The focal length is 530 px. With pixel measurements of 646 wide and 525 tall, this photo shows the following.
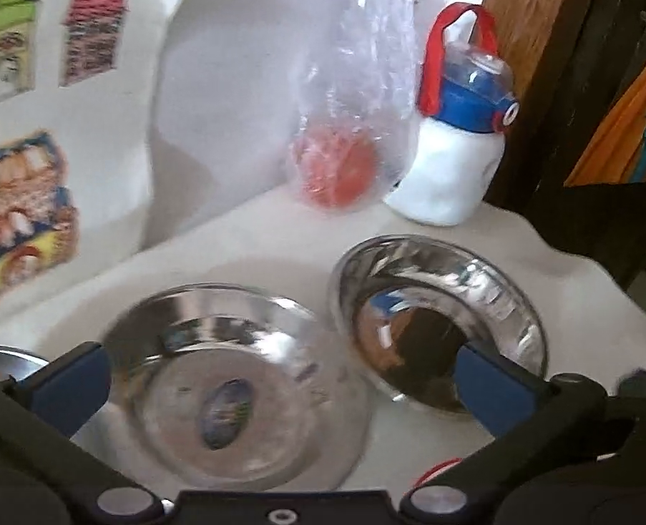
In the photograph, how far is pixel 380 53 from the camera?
354 millimetres

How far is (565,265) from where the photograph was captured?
0.497 m

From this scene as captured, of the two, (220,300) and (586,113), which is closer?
(220,300)

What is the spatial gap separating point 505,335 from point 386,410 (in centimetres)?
11.3

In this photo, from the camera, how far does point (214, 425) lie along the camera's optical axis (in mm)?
292

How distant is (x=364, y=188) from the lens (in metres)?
0.455

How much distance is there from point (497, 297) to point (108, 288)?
0.286 metres

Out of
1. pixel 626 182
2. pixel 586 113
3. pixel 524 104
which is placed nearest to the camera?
pixel 524 104

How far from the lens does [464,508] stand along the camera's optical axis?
0.061 metres

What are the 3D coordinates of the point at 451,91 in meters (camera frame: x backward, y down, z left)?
(-0.420, -0.140, -0.108)

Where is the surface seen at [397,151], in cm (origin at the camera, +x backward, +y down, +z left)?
(-43.1, -9.0, -6.2)

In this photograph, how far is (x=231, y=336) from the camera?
1.109 ft

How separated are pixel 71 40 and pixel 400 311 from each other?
0.278 m

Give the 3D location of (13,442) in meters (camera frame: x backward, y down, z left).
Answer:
(-0.068, 0.028, 0.046)

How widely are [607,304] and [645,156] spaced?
0.649 m

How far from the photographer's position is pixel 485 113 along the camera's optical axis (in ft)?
1.392

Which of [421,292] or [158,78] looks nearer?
[158,78]

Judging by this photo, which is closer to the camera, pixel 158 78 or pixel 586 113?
pixel 158 78

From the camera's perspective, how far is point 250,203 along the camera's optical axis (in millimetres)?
450

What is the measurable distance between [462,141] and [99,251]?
301mm

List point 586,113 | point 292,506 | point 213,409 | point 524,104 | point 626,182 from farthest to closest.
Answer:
point 626,182 → point 586,113 → point 524,104 → point 213,409 → point 292,506

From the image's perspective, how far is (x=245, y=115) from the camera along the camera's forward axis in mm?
395

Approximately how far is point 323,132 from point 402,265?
11.9 centimetres
